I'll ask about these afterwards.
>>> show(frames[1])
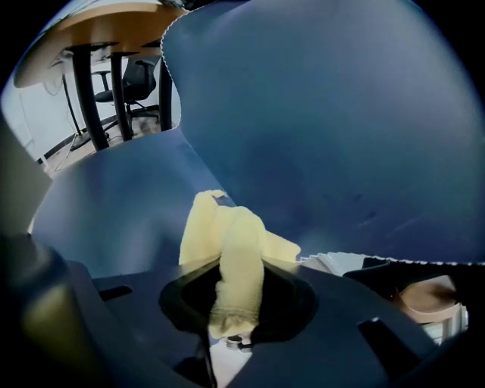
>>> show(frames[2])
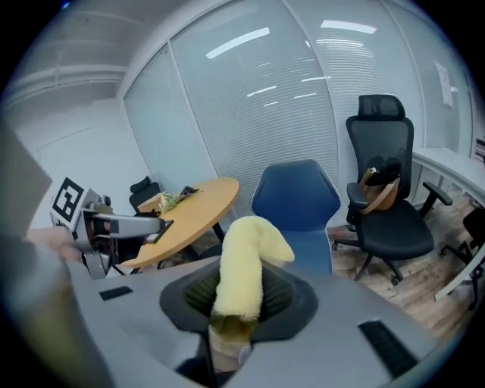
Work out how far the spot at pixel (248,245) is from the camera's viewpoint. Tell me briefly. The depth is 3.6 inches.
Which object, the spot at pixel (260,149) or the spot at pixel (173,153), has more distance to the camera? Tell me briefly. The farther one is the spot at pixel (173,153).
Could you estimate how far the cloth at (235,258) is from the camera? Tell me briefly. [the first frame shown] It's about 3.5 inches away.
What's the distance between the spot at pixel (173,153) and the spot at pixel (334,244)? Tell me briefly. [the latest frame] Just about 71.5 inches.
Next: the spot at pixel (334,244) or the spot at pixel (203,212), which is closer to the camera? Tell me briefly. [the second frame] The spot at pixel (203,212) is nearer the lens.
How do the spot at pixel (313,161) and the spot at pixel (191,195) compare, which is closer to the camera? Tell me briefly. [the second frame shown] the spot at pixel (313,161)
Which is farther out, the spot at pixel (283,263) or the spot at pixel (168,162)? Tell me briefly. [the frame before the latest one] I think the spot at pixel (168,162).
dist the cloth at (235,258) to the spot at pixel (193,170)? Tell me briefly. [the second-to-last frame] I'd say 5.7 inches.
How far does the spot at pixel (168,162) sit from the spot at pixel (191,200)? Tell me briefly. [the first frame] Roughly 3.6 inches.
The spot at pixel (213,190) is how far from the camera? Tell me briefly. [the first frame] It's about 6.3 inches away.
